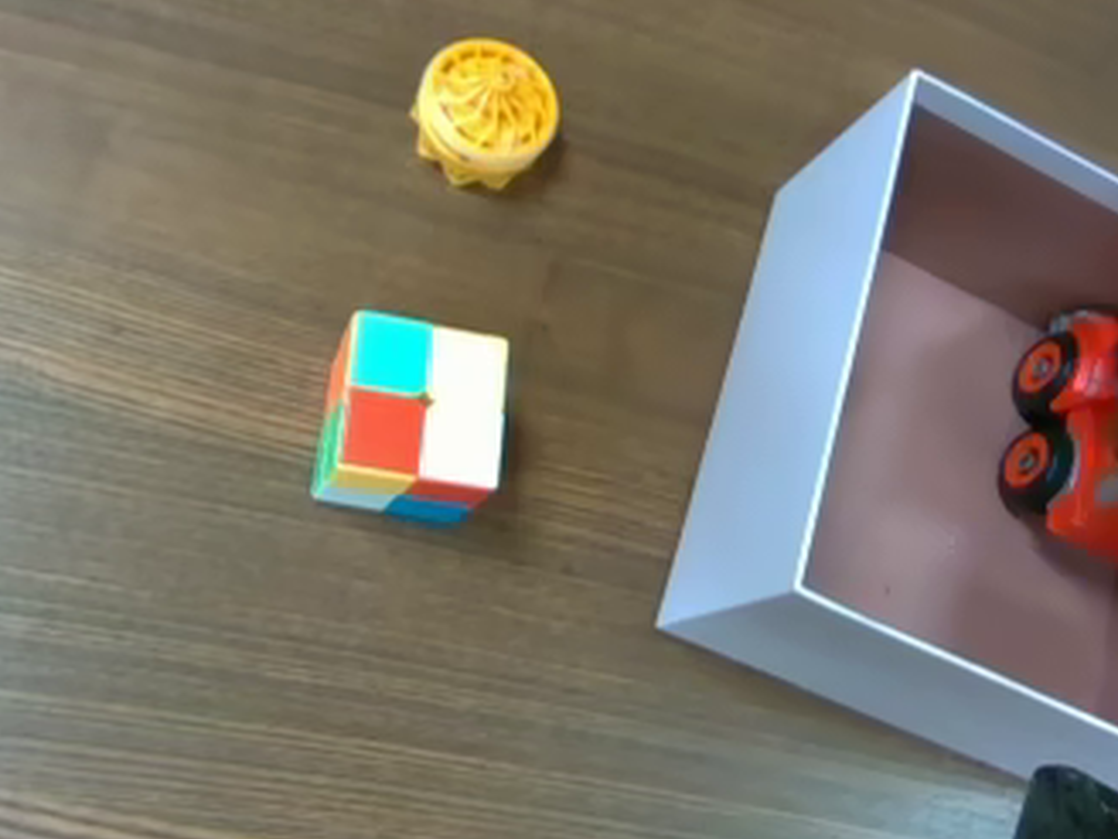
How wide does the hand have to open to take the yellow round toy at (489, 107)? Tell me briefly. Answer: About 2.0 inches across.
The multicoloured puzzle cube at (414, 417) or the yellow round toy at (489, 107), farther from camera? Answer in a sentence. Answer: It's the yellow round toy.
